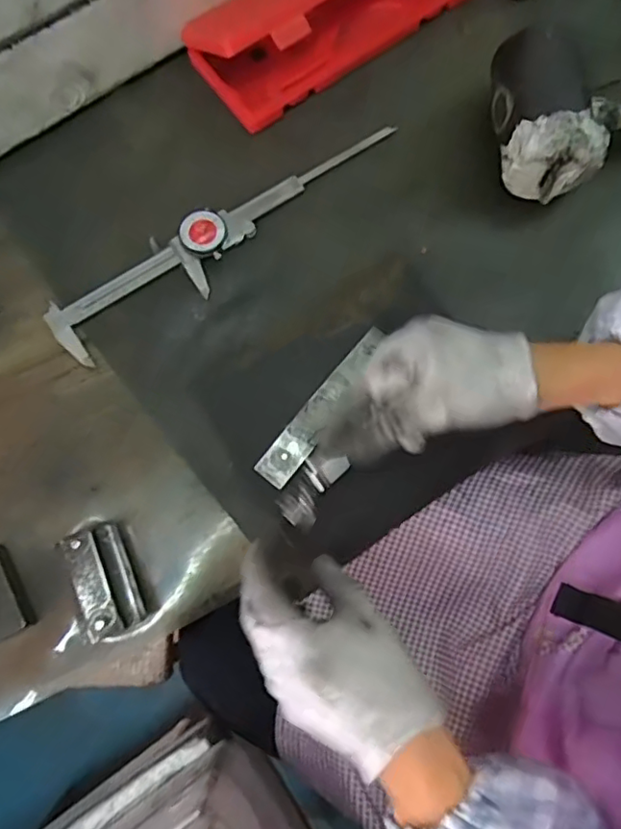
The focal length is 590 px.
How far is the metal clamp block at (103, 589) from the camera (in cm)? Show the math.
Edge pixels: (87, 523), (118, 635)
Actual span ~ 8.0 cm
Span in pixels = sqrt((118 - 87)**2 + (635 - 523)**2) = 116 px
Depth = focal length * actual span / span in pixels = 590 * 8.0 / 116 = 40.7 cm
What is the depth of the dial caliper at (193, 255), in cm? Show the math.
Edge pixels: (59, 344), (396, 127)
Actual span ~ 32.6 cm
Span in pixels = sqrt((396 - 59)**2 + (344 - 127)**2) = 401 px
Depth = focal length * actual span / span in pixels = 590 * 32.6 / 401 = 48.0 cm
